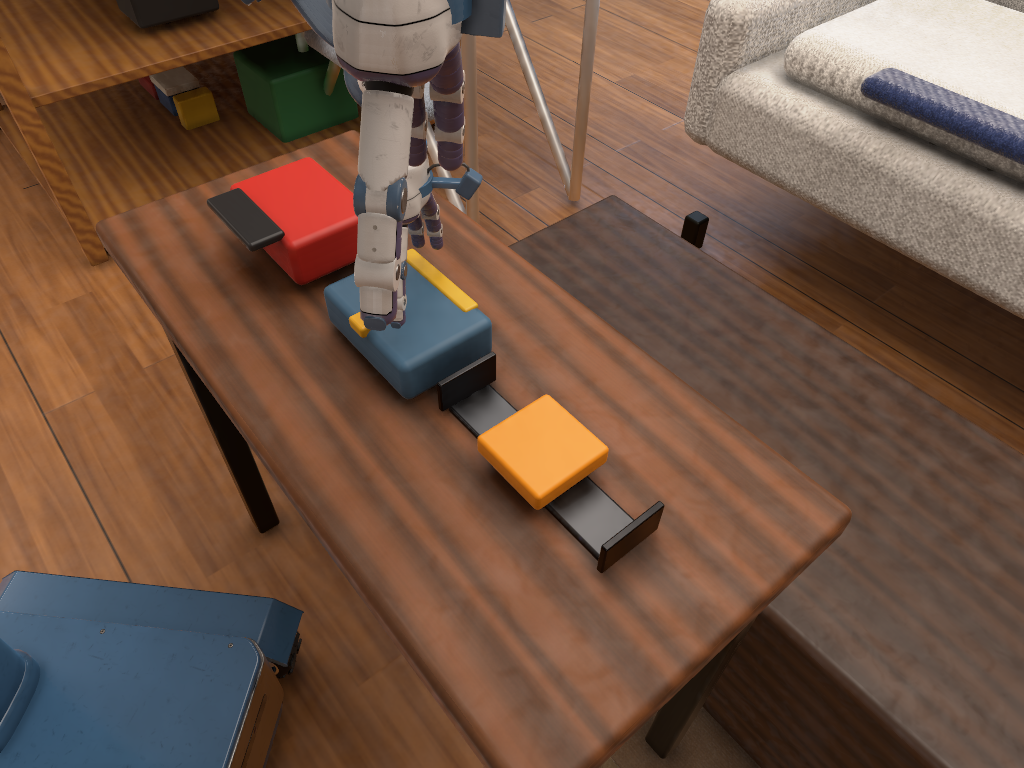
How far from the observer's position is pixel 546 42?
11.263 feet

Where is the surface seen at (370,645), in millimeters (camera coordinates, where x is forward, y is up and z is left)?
(1500, -534, 289)

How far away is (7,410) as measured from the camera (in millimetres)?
1896

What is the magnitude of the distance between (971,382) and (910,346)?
182 millimetres

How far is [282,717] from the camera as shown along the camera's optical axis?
4.604ft

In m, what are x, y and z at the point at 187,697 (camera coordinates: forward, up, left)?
(1.168, -0.499, 0.516)

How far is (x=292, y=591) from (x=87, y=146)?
6.452ft

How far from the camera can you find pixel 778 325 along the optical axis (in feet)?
4.933

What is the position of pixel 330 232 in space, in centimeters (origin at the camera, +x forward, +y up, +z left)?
(94.7, 19.5, 23.4)

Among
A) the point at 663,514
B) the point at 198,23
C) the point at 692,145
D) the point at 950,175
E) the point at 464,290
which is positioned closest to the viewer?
the point at 663,514

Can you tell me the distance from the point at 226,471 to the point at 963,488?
155.2 centimetres

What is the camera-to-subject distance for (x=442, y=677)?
0.644 m

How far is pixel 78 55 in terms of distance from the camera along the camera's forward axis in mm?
2089

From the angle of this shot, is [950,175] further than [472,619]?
Yes

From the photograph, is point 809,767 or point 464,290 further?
point 809,767

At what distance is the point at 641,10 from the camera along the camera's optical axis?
12.152ft

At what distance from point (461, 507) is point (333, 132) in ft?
7.572

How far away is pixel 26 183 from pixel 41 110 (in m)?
0.399

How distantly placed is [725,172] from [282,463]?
2.346m

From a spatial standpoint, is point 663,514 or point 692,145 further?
point 692,145

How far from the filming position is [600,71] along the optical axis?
324.3 centimetres

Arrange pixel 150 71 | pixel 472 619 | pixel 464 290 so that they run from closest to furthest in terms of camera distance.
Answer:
pixel 472 619
pixel 464 290
pixel 150 71

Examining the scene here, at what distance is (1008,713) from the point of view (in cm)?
99.5
